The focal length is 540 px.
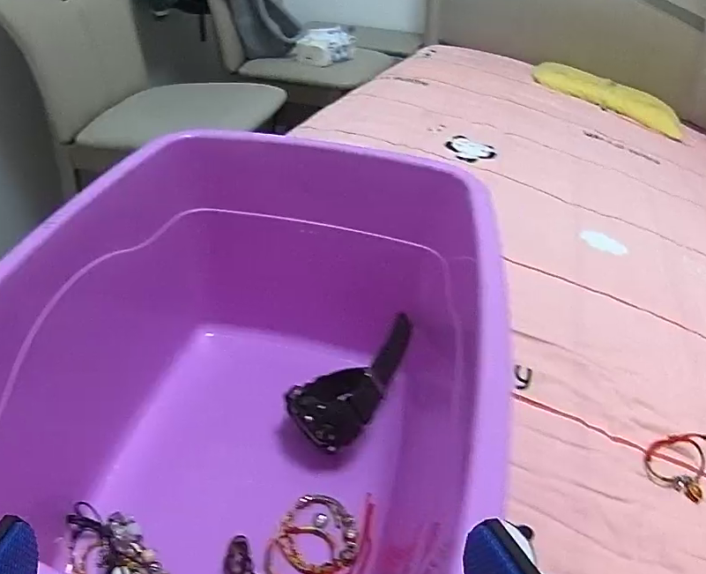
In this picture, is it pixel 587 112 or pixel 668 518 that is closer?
pixel 668 518

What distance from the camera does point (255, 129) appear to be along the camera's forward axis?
1044 mm

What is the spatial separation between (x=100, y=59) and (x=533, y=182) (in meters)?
0.943

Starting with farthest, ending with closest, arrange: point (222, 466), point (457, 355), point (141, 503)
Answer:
point (222, 466) → point (141, 503) → point (457, 355)

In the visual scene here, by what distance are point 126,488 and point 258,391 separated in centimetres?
13.6

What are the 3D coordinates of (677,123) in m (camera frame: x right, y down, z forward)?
(0.999, -0.523, 1.381)

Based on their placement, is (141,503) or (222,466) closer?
(141,503)

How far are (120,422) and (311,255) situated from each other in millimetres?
200

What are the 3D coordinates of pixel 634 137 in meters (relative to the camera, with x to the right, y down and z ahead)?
(0.732, -0.400, 1.226)

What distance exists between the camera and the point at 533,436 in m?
0.424

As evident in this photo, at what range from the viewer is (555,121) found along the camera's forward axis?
3.886 feet

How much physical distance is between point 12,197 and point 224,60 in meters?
0.699

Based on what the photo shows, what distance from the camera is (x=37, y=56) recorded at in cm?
87.8

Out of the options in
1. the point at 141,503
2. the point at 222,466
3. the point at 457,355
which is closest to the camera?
the point at 457,355

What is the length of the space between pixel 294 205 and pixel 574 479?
1.023 feet

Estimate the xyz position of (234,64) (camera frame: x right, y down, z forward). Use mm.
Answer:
(-313, -648, 1441)

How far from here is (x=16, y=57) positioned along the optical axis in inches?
39.58

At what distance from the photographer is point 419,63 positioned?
143.2cm

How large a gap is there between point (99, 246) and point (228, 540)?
212 millimetres

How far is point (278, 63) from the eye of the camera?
56.01 inches

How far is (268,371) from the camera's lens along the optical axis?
0.450m

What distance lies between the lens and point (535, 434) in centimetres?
42.6

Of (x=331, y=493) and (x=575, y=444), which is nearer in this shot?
(x=331, y=493)
